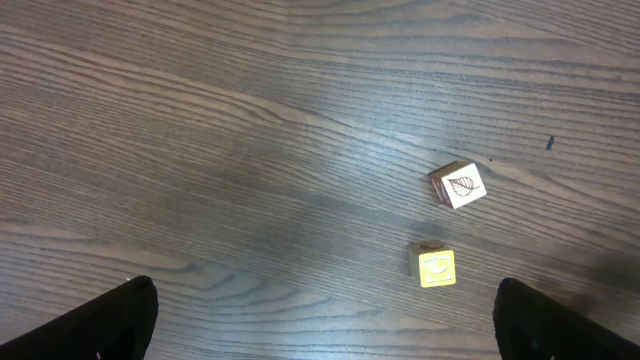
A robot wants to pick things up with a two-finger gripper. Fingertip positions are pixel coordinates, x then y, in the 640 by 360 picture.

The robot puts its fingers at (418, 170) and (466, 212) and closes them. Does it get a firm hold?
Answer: Yes

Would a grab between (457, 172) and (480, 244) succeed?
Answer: No

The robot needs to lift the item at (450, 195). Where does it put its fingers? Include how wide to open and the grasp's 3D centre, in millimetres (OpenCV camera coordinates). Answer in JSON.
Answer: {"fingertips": [[412, 164], [491, 200]], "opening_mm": 80, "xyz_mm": [117, 2, 291]}

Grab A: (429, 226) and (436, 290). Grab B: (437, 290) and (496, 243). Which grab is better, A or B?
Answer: A

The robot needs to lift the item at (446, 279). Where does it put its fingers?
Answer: [[399, 262], [455, 257]]

